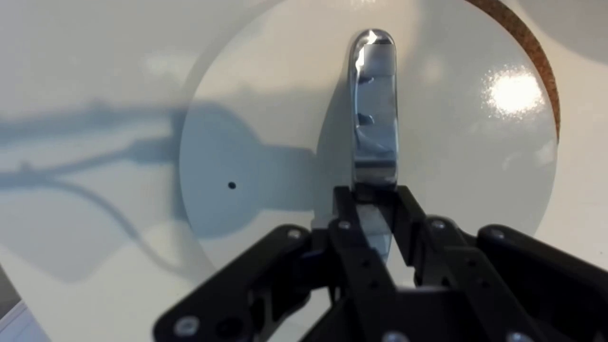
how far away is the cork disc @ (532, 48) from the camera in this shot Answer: 0.185 m.
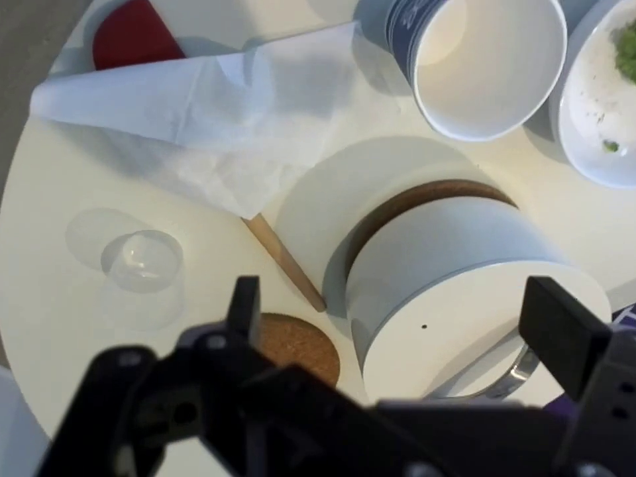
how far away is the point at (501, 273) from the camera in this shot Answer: 0.346 m.
